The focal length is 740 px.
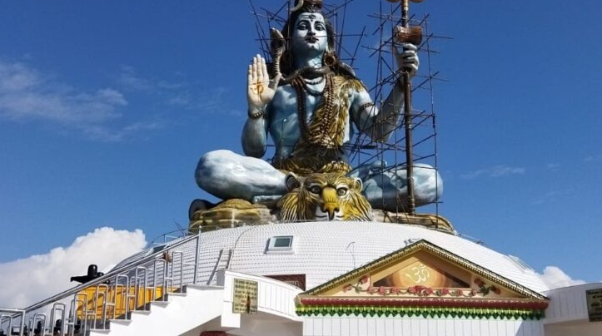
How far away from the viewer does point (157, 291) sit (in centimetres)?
1440

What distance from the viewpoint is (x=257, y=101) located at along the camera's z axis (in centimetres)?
2311

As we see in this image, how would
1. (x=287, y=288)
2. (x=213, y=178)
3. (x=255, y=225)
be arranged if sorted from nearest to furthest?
(x=287, y=288)
(x=255, y=225)
(x=213, y=178)

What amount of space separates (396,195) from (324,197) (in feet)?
13.6

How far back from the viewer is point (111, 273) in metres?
10.7

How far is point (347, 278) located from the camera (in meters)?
13.9

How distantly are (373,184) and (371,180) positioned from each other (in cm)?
17

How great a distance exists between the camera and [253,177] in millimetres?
21747

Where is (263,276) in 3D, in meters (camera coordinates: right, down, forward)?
(-0.70, 2.03, 13.87)

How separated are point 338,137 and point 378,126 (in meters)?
1.71

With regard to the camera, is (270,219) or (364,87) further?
(364,87)

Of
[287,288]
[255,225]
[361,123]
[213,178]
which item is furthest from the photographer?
[361,123]

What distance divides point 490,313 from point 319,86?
1230 cm

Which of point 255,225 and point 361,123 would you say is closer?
point 255,225

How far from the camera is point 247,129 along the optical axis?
79.1 ft

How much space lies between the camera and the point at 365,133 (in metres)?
25.7

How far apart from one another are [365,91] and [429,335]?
13023mm

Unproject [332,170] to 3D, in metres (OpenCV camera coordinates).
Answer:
(0.99, 0.09, 23.27)

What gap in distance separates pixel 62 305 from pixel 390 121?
15712 millimetres

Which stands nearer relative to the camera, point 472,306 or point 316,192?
point 472,306

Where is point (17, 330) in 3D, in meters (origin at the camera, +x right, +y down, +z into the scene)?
(-4.76, 2.73, 12.51)

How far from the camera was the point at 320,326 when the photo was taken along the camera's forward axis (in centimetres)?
1373

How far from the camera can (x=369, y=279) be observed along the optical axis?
1412cm
